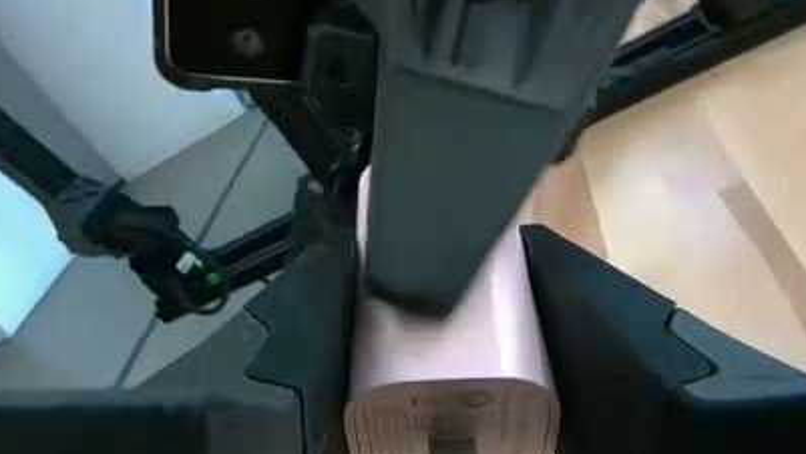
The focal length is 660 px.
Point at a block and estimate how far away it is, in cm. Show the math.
Pixel: (445, 374)
Endpoints: (347, 406), (547, 361)
Size in the image = √((547 - 347)² + (406 - 361)²) = 205 px
Physical size ≈ 2.5 cm
Distance = focal length × physical size / size in the image = 660 × 2.5 / 205 = 8.0 cm
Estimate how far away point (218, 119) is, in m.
4.402
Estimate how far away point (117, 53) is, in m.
4.120
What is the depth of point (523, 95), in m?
0.102
